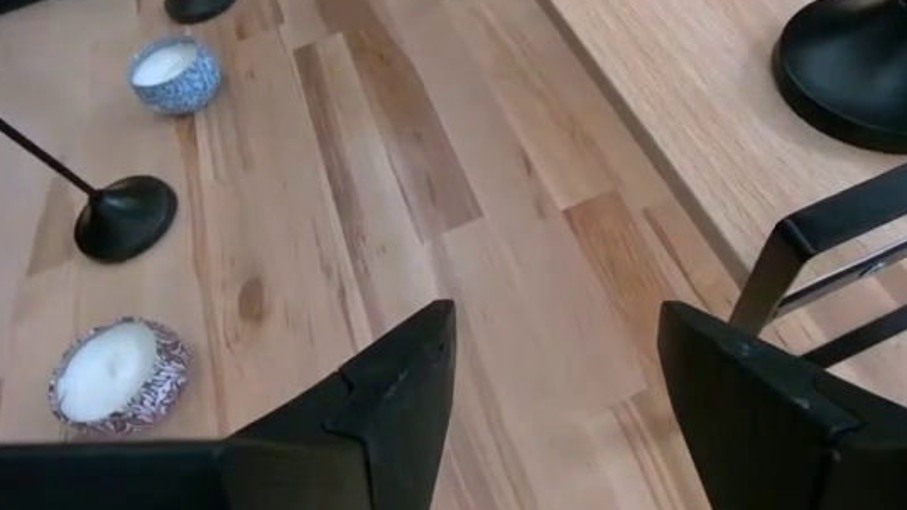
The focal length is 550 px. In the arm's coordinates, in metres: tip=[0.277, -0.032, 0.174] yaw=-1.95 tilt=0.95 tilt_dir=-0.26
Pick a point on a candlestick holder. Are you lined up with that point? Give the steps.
Candlestick holder: pixel (894, 66)
Where the gripper would land, going straight down: (604, 476)
Error right in the image ~ 0.099 m
Error up in the image ~ 0.084 m
Image right, in the arm's axes = (cos(yaw), sin(yaw)) = (cos(-1.95), sin(-1.95)) = (-0.370, -0.929)
Image up, in the arm's axes = (-sin(yaw), cos(yaw)) = (0.929, -0.370)
Move = error right * image right + error up * image up = 0.099 * (-0.370, -0.929) + 0.084 * (0.929, -0.370) = (0.041, -0.123) m
New position = tip + move = (0.277, -0.032) + (0.041, -0.123) = (0.318, -0.155) m
Distance to move = sqrt(0.041**2 + (-0.123)**2) = 0.130 m
Lined up (within 0.02 m)? 0.130 >= 0.02, so no
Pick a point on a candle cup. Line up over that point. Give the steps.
Candle cup: pixel (86, 372)
Where the gripper would land, going straight down: (604, 476)
Error right in the image ~ -0.270 m
Error up in the image ~ 0.049 m
Image right, in the arm's axes = (cos(yaw), sin(yaw)) = (cos(-1.95), sin(-1.95)) = (-0.370, -0.929)
Image up, in the arm's axes = (-sin(yaw), cos(yaw)) = (0.929, -0.370)
Move = error right * image right + error up * image up = -0.270 * (-0.370, -0.929) + 0.049 * (0.929, -0.370) = (0.145, 0.233) m
New position = tip + move = (0.277, -0.032) + (0.145, 0.233) = (0.422, 0.201) m
Distance to move = sqrt(0.145**2 + 0.233**2) = 0.274 m
Lined up to begin with (within 0.02 m)? 0.274 >= 0.02, so no
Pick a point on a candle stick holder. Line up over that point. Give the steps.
Candle stick holder: pixel (127, 215)
Where the gripper would land, going straight down: (604, 476)
Error right in the image ~ -0.305 m
Error up in the image ~ 0.163 m
Image right, in the arm's axes = (cos(yaw), sin(yaw)) = (cos(-1.95), sin(-1.95)) = (-0.370, -0.929)
Image up, in the arm's axes = (-sin(yaw), cos(yaw)) = (0.929, -0.370)
Move = error right * image right + error up * image up = -0.305 * (-0.370, -0.929) + 0.163 * (0.929, -0.370) = (0.264, 0.223) m
New position = tip + move = (0.277, -0.032) + (0.264, 0.223) = (0.541, 0.191) m
Distance to move = sqrt(0.264**2 + 0.223**2) = 0.346 m
Lined up to begin with (within 0.02 m)? 0.346 >= 0.02, so no
